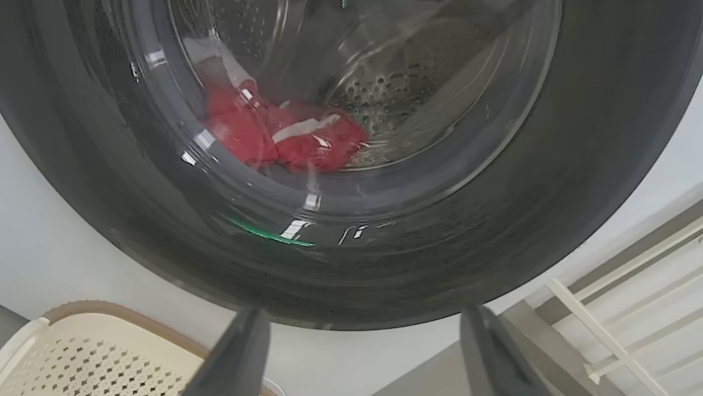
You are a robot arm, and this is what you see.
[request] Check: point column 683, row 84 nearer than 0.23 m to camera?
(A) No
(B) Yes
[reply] A
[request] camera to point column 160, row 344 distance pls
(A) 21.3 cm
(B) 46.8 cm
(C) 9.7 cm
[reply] B
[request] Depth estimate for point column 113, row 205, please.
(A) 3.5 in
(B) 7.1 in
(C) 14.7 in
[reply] C
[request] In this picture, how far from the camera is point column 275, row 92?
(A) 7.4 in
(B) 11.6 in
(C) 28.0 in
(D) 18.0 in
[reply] D
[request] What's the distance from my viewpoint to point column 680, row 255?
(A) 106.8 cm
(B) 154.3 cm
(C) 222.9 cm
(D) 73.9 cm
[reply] B
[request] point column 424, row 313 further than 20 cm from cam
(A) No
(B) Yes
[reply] B
